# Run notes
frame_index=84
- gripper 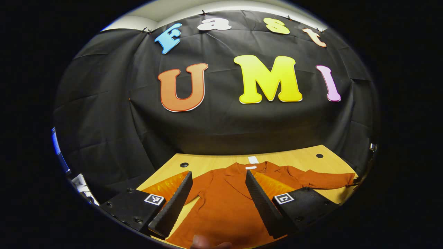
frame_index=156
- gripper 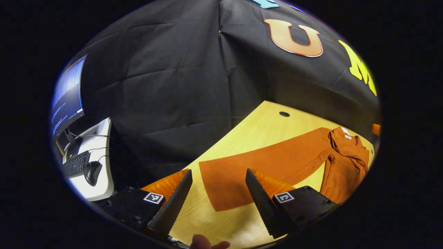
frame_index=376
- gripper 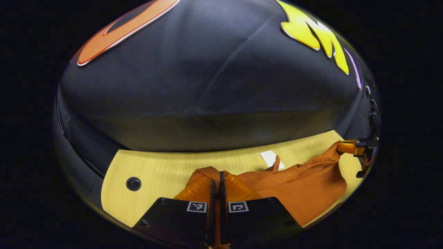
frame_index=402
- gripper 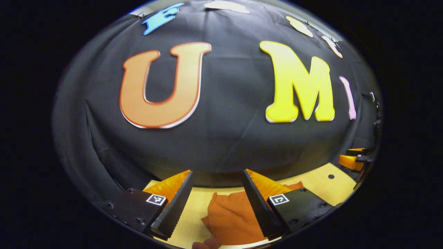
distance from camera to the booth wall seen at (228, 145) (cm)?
around 26.1 cm

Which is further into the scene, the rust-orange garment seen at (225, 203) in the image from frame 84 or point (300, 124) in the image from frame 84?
point (300, 124) in the image from frame 84

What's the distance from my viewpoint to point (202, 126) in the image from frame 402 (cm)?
around 24.9 cm

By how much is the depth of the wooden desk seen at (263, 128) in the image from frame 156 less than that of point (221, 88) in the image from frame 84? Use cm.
15.5 cm

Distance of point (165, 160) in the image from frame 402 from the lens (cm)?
around 27.3 cm

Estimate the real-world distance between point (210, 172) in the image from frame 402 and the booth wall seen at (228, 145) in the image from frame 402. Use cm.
around 11.2 cm

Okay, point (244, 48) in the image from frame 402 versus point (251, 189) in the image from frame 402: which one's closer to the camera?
point (251, 189) in the image from frame 402

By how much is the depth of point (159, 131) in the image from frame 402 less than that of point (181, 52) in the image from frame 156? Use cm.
15.8 cm

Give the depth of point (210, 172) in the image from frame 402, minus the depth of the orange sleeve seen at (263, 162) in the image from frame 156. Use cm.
6.6 cm

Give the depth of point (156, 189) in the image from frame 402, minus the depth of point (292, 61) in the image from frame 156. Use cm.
-26.4 cm

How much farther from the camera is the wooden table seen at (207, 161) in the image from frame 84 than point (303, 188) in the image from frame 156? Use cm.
53.5 cm

